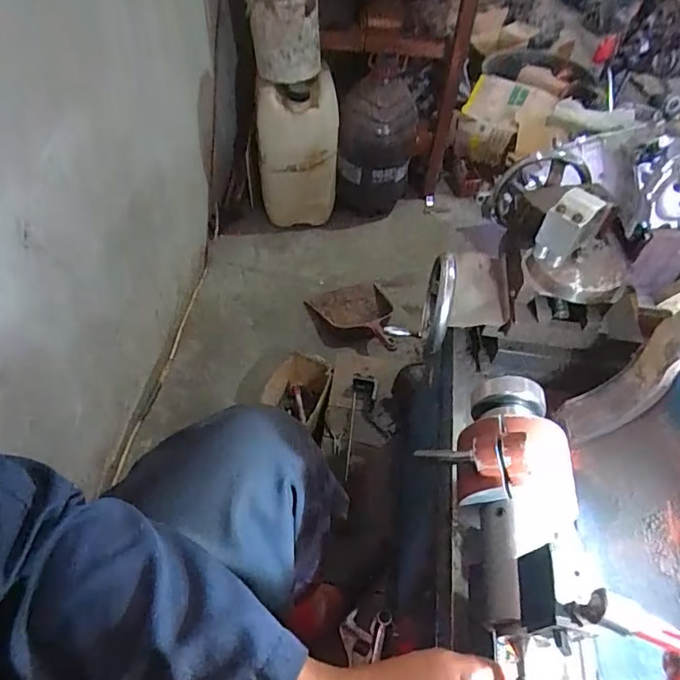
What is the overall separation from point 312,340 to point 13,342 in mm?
692

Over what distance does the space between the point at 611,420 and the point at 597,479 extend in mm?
65

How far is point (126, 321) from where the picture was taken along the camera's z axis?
3.881 ft

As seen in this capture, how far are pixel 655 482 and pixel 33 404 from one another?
3.007 ft

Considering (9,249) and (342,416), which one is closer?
(9,249)

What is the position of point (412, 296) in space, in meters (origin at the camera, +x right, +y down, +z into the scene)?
(0.220, -0.121, 1.607)

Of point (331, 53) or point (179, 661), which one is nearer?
point (179, 661)

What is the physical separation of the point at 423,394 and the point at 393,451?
139 millimetres

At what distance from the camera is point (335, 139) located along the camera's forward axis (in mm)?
1714

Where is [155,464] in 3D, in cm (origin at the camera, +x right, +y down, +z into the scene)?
(-16.1, 11.0, 41.9)

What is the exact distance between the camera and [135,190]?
1.079 meters

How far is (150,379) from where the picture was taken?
1.323m

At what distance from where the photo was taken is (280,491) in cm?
40.7

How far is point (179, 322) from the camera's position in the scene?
1.476 meters

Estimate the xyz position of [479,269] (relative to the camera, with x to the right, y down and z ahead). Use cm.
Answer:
(19.0, -9.1, 72.4)

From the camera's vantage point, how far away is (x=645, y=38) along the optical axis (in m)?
2.228

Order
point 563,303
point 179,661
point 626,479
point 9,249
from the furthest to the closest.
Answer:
1. point 9,249
2. point 563,303
3. point 626,479
4. point 179,661

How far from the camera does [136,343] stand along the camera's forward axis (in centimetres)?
123.6

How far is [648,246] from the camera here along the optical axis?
161.1 cm

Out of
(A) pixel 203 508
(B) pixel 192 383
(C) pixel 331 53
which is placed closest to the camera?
(A) pixel 203 508

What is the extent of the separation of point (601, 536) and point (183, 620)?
40.6cm

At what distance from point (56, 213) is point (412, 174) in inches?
62.40

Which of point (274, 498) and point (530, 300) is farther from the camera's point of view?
point (530, 300)
